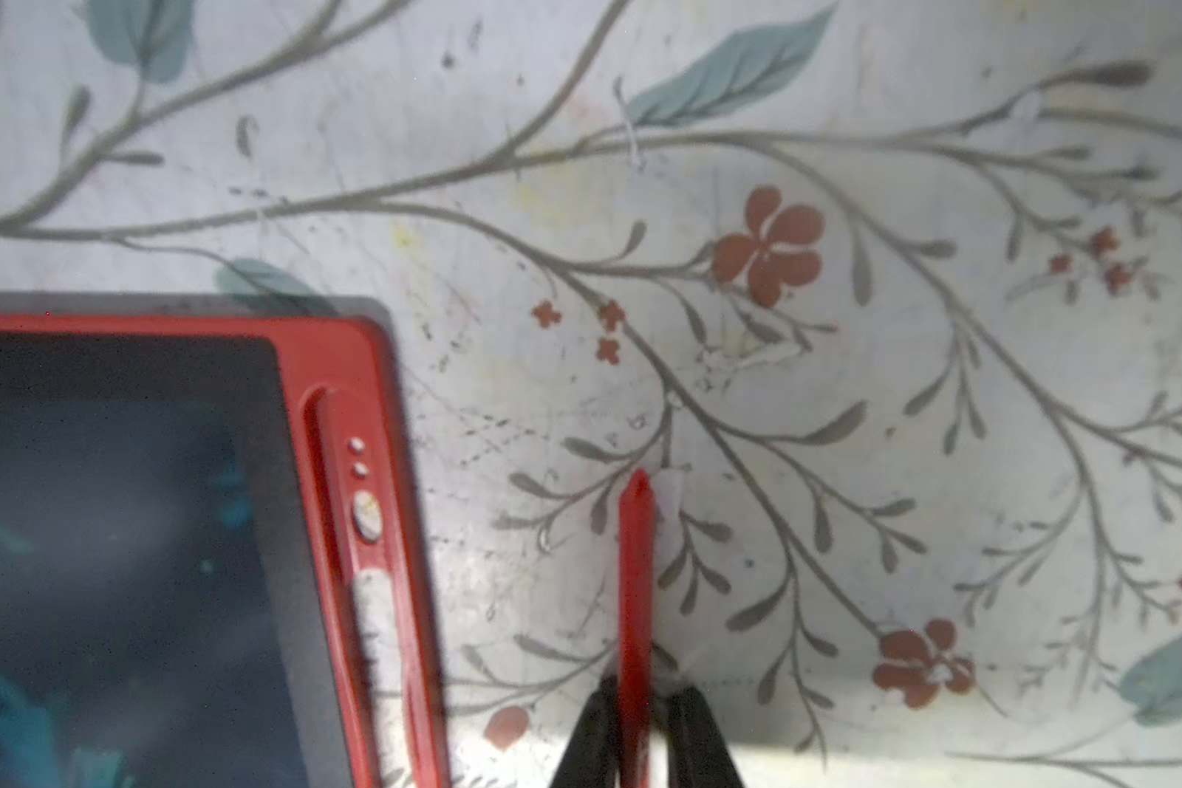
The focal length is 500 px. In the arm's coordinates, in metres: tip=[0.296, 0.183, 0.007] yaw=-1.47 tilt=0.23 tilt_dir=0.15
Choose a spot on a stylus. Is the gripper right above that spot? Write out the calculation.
Stylus: at (634, 583)
Going straight down, the gripper lands at: (654, 718)
Offset right in the picture ≈ -0.003 m
Offset up in the picture ≈ 0.028 m
Picture right, in the arm's axes = (cos(yaw), sin(yaw)) = (cos(-1.47), sin(-1.47)) = (0.101, -0.995)
Picture up, in the arm's axes = (-sin(yaw), cos(yaw)) = (0.995, 0.101)
Move = offset right · picture right + offset up · picture up = -0.003 · (0.101, -0.995) + 0.028 · (0.995, 0.101) = (0.028, 0.006) m
Target = tip + move = (0.296, 0.183) + (0.028, 0.006) = (0.324, 0.189) m
Distance to move = √(0.028² + 0.006²) = 0.029 m
Lined up (within 0.02 m)? 0.029 ≥ 0.02, so no
